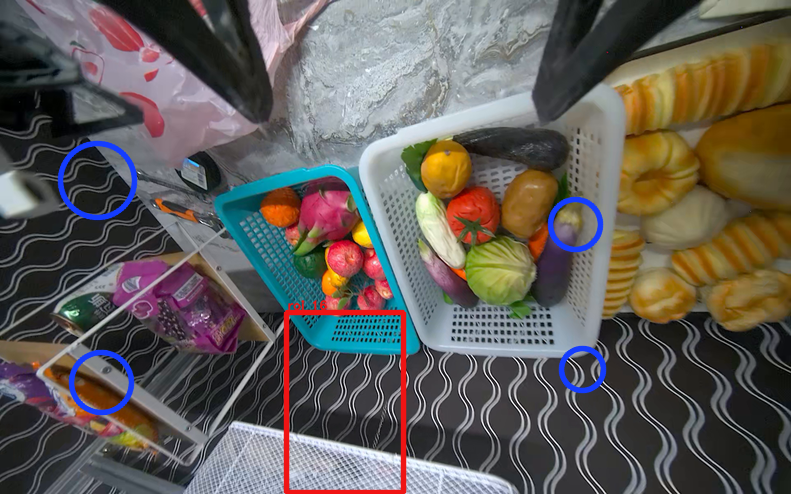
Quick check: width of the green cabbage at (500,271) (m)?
0.096
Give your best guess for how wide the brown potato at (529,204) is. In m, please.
0.058
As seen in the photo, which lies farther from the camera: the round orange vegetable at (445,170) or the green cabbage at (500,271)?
green cabbage
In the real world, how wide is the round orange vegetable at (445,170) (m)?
0.060
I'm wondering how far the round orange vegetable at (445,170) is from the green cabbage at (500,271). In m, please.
0.151
